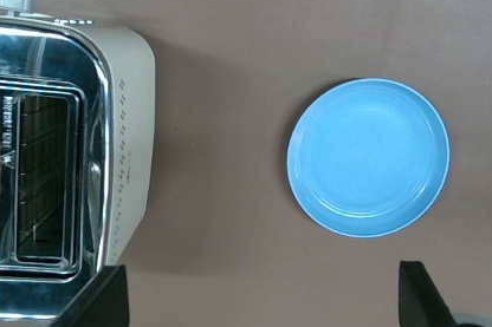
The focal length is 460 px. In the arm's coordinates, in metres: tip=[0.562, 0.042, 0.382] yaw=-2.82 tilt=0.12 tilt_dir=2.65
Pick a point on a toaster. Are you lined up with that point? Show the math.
Toaster: pixel (127, 118)
Going straight down, the gripper lands at: (260, 96)
Error right in the picture: about -0.117 m
Error up in the picture: about 0.007 m (measured in the arm's xy plane; from this camera angle, the point appears below the landing spot)
Picture right, in the arm's axes = (cos(yaw), sin(yaw)) = (cos(-2.82), sin(-2.82)) = (-0.949, -0.316)
Picture up, in the arm's axes = (-sin(yaw), cos(yaw)) = (0.316, -0.949)
Move = error right * picture right + error up * picture up = -0.117 * (-0.949, -0.316) + 0.007 * (0.316, -0.949) = (0.113, 0.030) m
Goal = tip + move = (0.562, 0.042) + (0.113, 0.030) = (0.675, 0.072) m
Length of the move = sqrt(0.113^2 + 0.030^2) = 0.117 m
Lined up (within 0.02 m)? 0.117 >= 0.02, so no
